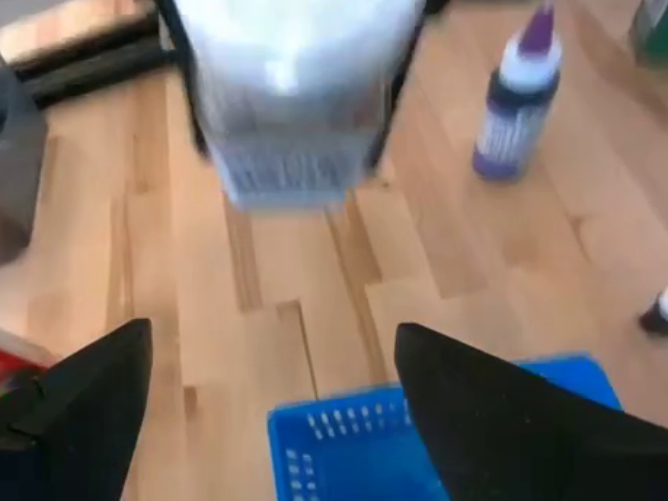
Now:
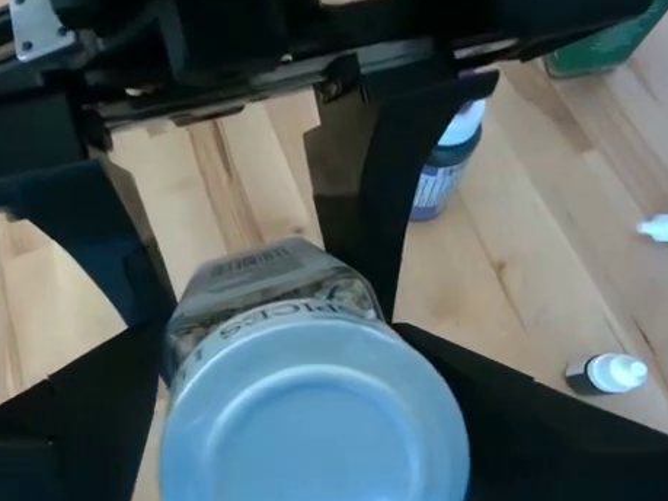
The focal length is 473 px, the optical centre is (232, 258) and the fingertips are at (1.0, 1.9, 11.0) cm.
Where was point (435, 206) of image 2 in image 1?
[515, 163]
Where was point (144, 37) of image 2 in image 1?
out of view
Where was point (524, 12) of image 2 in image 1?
out of view
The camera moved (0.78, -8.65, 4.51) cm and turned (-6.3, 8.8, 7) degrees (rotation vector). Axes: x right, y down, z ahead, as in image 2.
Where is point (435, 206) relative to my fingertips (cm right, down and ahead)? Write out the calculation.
Same point in image 1: (515, 163)
Lens distortion: small
Corrected for the turn = (515, 163) rotated by (6.3, -8.8, -7) degrees = (415, 88)
Parallax in y = 88 - 206 = -118 px
Pixels from centre = 88 - 258 = -170 px
Depth = (focal length * move down - pixels from centre * move ahead) / parallax = (473 * (-8.65) - (-170) * 4.51) / (-118) = (-4091.45 - (-766.7)) / (-118) = -3324.75 / (-118) = 28.2 cm
Right of the camera = (x - centre x) * depth / focal length = (435 - 232) * 28.2 / 473 = 12.1 cm
Down from the camera = (y - centre y) * depth / focal length = (206 - 258) * 28.2 / 473 = -3.1 cm
Offset = (right, down, depth) - fingertips = (12.1, -3.1, 28.2) - (1.0, 1.9, 11.0) = (11.1, -5.0, 17.2) cm
Between the fingers? no
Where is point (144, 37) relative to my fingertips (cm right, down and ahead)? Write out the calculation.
Same point in image 1: out of view, so can't triangulate
Depth ~ 9.7 cm
Right of the camera = (x - centre x) * depth / focal length = (144 - 232) * 9.7 / 473 = -1.8 cm
Down from the camera = (y - centre y) * depth / focal length = (37 - 258) * 9.7 / 473 = -4.5 cm
Offset = (right, down, depth) - fingertips = (-1.8, -4.5, 9.7) - (1.0, 1.9, 11.0) = (-2.8, -6.4, -1.3) cm
Between the fingers? no
